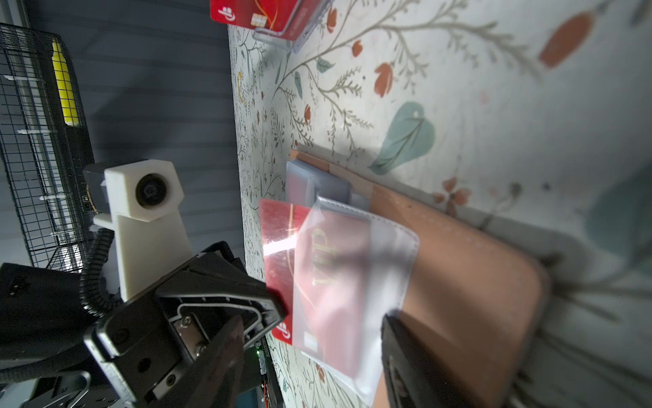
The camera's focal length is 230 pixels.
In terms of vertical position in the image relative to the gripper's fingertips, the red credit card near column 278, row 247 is further up.
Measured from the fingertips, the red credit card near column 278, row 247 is 0.038 meters away.
